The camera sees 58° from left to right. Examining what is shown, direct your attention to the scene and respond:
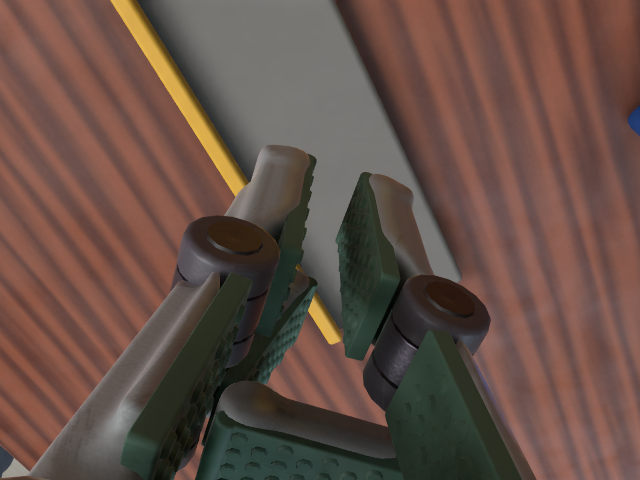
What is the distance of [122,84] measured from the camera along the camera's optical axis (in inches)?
10.63

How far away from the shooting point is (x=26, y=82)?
0.270 metres

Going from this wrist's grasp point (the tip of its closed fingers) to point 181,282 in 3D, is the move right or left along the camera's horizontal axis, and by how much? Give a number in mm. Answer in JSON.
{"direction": "left", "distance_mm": 18}

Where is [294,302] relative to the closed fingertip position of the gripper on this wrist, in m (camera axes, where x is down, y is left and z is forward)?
(0.004, 0.003, 0.002)

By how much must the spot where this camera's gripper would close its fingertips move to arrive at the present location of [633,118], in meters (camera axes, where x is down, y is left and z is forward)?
(-0.067, -0.148, 0.132)

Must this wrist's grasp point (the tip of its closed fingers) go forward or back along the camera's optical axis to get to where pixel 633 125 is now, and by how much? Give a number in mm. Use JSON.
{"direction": "forward", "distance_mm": 132}

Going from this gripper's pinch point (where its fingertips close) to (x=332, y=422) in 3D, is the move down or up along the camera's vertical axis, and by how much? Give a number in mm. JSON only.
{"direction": "down", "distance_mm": 23}

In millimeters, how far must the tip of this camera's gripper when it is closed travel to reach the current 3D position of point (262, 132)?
147

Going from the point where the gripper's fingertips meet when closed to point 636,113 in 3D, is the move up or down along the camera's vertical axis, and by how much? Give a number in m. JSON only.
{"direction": "up", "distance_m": 0.069}

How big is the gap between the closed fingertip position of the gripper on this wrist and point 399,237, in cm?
3.2

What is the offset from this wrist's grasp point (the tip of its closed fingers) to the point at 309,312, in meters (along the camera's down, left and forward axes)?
(0.028, 0.002, 0.171)

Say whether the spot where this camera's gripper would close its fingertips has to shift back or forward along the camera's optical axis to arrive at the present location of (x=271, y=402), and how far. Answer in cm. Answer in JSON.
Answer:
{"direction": "back", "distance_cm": 3.0}

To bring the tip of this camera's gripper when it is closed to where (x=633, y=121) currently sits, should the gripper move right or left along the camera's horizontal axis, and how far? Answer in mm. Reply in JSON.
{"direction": "right", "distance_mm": 148}

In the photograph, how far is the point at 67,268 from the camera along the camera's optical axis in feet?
1.049

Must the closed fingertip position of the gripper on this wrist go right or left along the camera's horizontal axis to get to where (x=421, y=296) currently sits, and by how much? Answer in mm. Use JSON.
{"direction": "right", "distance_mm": 20}

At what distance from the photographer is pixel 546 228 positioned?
1.000ft

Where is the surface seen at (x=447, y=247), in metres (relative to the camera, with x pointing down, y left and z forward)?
(0.004, -0.066, 0.299)
